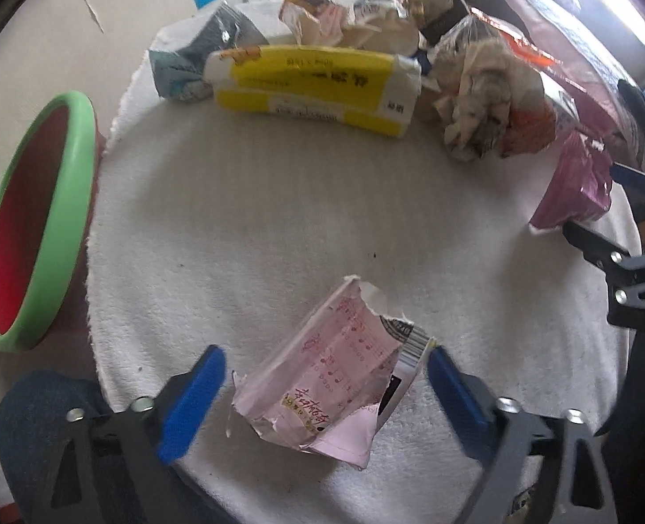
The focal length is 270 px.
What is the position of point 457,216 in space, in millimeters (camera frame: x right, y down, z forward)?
(80, -28, 146)

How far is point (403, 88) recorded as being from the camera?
0.12m

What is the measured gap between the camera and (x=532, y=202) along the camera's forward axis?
0.499 ft

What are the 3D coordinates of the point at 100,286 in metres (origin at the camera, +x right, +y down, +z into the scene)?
(-0.139, 0.013, 0.127)

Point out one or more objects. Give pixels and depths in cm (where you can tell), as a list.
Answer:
- white-clothed table (260, 225): 14.1 cm
- crumpled paper wad (485, 107): 9.8 cm
- green-rimmed red basin (35, 225)
- torn pale pink packet (332, 376): 8.8 cm
- yellow box (313, 89): 12.6 cm

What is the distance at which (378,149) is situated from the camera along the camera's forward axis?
15.5 centimetres

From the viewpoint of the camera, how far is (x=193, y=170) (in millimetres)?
148

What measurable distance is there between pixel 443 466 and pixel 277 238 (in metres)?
0.16

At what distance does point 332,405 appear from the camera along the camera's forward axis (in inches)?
3.44

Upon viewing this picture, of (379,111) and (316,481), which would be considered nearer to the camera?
(316,481)

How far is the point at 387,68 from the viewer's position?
0.11 metres

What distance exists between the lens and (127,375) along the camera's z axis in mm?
116

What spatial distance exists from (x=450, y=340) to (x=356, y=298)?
0.07 m

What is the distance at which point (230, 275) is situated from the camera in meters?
0.13

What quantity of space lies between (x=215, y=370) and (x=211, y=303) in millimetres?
46

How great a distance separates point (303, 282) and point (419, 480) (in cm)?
13.3

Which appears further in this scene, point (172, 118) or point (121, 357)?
point (172, 118)
